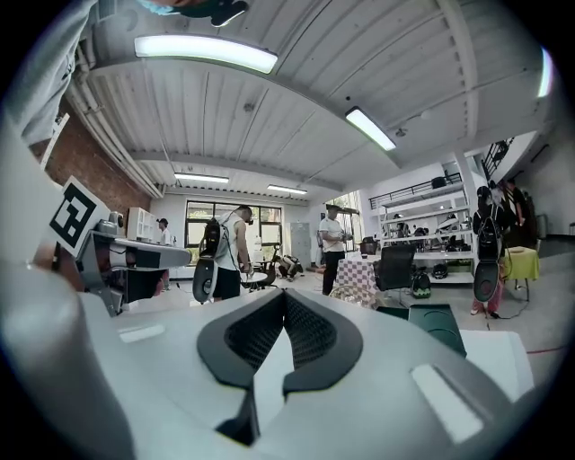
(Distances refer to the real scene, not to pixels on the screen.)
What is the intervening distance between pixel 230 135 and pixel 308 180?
7.351 ft

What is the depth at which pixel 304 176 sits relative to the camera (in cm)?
361.2

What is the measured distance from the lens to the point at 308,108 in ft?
5.108

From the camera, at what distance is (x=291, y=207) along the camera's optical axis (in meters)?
5.442

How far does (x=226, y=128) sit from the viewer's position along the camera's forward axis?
71.75 inches

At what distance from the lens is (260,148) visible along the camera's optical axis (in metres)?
2.431

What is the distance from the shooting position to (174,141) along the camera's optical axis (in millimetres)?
1844

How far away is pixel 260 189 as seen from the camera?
4.418 meters

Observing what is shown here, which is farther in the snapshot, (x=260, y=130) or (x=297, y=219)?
(x=297, y=219)

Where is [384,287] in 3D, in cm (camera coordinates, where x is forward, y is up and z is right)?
(143.7, -82.3, 128.9)

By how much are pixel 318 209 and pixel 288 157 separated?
3.627 m

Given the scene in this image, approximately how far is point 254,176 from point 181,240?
303.9 centimetres

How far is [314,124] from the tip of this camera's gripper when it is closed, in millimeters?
2459

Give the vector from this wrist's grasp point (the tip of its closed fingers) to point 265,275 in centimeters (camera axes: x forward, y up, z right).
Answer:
(173.9, -66.7, -28.0)

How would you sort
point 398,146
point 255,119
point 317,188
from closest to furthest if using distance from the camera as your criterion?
point 255,119 < point 398,146 < point 317,188

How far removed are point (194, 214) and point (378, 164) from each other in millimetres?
5624

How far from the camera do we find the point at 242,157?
2678 millimetres

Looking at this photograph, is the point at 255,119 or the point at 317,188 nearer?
the point at 255,119

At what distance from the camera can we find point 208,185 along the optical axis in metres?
3.842

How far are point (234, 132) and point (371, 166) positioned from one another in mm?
3223

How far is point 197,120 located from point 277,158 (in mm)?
1709

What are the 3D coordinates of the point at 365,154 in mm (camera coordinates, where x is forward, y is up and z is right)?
(2516, 1543, 1734)

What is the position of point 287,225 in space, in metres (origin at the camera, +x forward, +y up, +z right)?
(5.036, -0.045, 0.082)

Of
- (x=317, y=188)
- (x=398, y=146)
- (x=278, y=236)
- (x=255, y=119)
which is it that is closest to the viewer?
(x=255, y=119)

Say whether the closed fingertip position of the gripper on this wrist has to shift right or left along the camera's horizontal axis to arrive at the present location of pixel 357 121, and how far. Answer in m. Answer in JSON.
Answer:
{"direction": "right", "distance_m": 0.909}

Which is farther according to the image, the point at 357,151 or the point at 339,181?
the point at 339,181

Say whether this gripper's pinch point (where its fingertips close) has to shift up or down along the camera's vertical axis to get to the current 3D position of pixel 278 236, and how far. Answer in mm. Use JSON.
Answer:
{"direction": "down", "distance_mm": 422}
